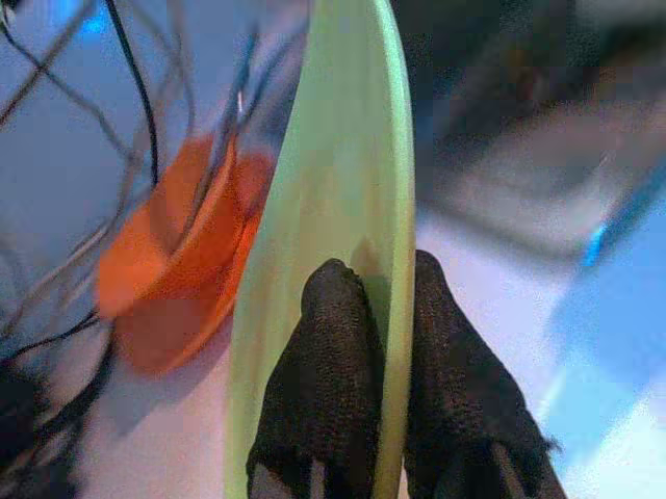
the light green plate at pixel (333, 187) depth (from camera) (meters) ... 0.133
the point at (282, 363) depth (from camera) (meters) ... 0.068
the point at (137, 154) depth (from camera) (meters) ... 0.491
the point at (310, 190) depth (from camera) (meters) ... 0.154
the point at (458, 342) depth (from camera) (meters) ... 0.064
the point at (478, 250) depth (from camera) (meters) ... 0.215
